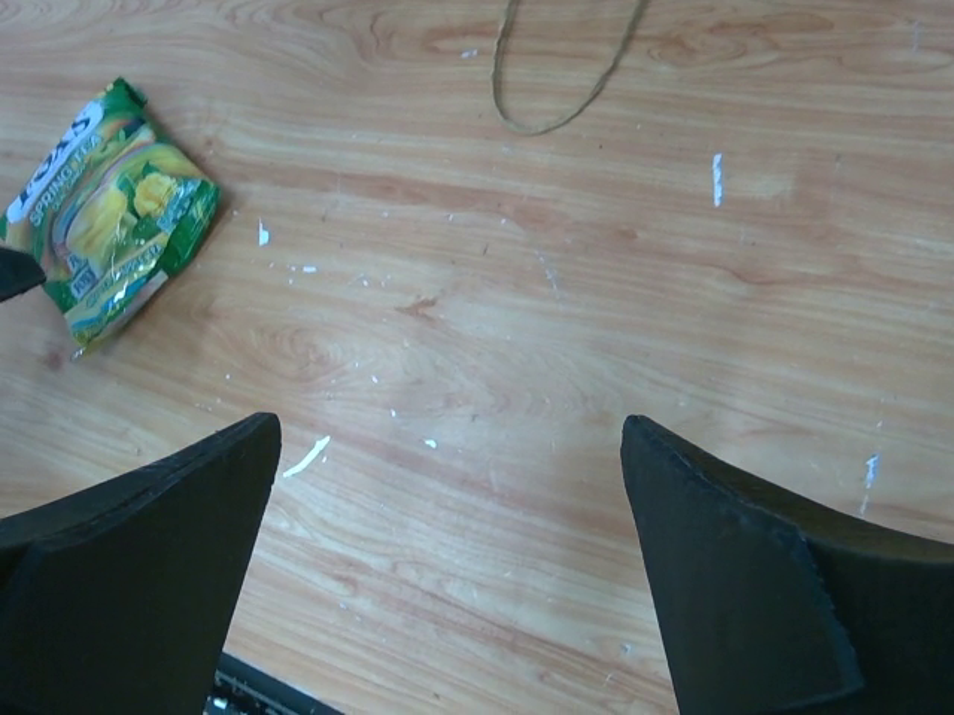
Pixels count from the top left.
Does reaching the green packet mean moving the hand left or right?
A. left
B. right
A
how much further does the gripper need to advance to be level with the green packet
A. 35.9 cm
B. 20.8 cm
B
